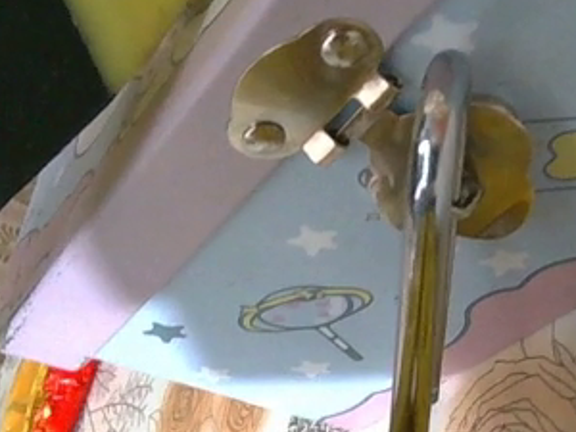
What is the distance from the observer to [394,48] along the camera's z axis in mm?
77

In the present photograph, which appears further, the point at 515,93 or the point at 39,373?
the point at 39,373

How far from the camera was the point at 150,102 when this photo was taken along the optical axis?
0.094m

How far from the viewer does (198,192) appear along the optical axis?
0.305 ft

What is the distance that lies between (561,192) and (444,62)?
0.103 ft

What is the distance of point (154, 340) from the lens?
0.400 ft

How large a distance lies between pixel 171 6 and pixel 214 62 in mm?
18

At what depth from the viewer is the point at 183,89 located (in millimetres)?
83

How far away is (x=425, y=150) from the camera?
7.4 centimetres

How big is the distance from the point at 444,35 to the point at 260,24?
0.019 m

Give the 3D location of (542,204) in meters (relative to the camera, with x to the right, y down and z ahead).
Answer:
(0.035, -0.002, 0.099)

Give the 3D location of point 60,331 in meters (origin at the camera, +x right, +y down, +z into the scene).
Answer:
(-0.033, 0.017, 0.118)

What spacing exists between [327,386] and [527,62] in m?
0.078

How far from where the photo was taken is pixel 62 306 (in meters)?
0.113

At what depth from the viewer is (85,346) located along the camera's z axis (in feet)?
0.399

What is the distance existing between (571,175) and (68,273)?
2.71 inches

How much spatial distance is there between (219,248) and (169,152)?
0.019m

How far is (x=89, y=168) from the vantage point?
11.1cm

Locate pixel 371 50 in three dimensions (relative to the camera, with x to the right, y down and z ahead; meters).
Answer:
(0.009, -0.017, 0.076)
